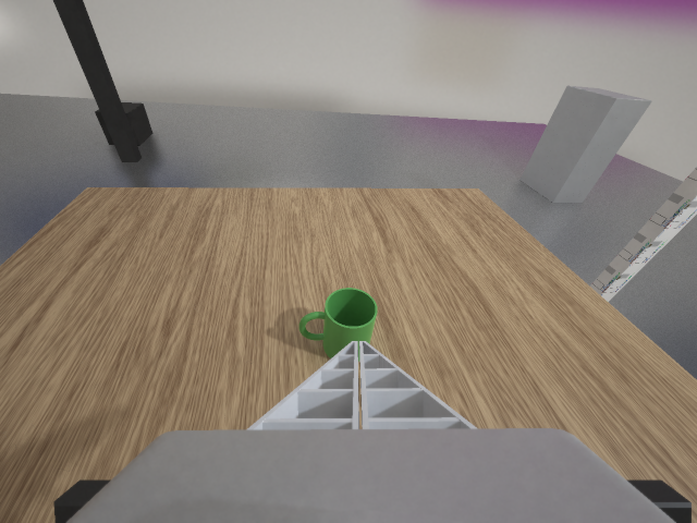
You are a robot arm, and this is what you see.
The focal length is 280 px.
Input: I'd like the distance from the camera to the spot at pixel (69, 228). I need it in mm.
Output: The camera is separated from the spot at pixel (69, 228) by 615 mm.
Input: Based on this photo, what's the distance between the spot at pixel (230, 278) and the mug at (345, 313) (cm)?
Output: As the crow flies, the spot at pixel (230, 278) to the mug at (345, 313) is 24.2 cm.
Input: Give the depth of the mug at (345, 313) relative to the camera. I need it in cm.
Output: The mug at (345, 313) lies at roughly 46.3 cm from the camera.
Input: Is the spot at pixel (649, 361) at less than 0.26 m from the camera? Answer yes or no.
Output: no
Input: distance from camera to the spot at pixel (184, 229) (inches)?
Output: Along the camera's viewing axis, the spot at pixel (184, 229) is 25.6 in out.
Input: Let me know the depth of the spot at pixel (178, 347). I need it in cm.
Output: Looking through the camera, the spot at pixel (178, 347) is about 42.6 cm away.
